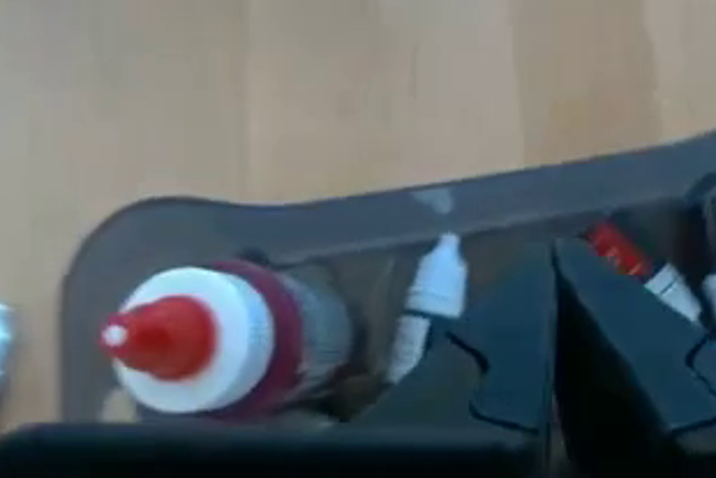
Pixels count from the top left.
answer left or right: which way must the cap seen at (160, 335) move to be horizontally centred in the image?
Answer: right
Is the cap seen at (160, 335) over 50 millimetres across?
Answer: No
